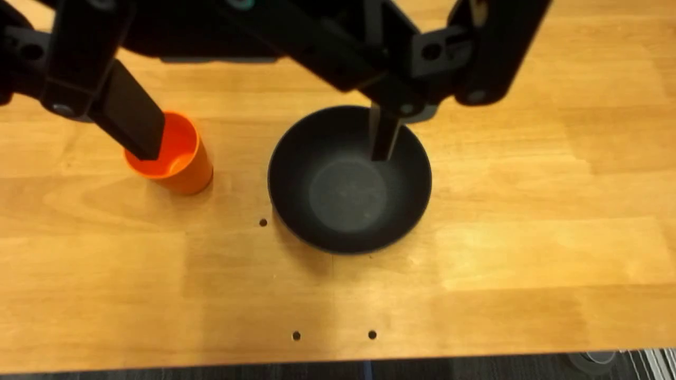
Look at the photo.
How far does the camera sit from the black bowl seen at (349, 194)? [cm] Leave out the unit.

46.7

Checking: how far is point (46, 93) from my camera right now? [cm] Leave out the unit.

10.8

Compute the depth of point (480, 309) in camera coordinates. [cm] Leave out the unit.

42.8

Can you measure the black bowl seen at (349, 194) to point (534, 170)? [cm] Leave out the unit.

23.8

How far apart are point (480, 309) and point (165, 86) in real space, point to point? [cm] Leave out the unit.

48.2

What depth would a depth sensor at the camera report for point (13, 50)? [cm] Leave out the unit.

11.2

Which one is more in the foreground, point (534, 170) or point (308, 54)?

point (308, 54)

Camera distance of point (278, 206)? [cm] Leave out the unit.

41.0

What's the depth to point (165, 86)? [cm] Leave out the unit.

52.0

